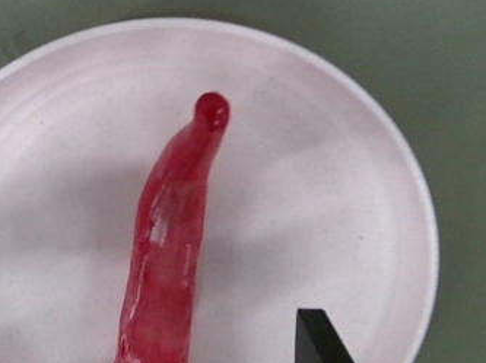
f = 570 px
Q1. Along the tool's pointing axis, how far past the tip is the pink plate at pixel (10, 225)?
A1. ~48 mm

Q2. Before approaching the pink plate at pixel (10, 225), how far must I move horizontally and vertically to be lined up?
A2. 48 mm to the left and 14 mm up

